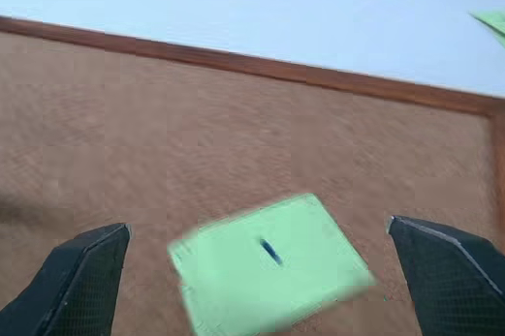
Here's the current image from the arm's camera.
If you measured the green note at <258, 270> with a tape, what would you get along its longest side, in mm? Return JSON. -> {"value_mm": 74}
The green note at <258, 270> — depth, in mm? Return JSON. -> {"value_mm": 160}
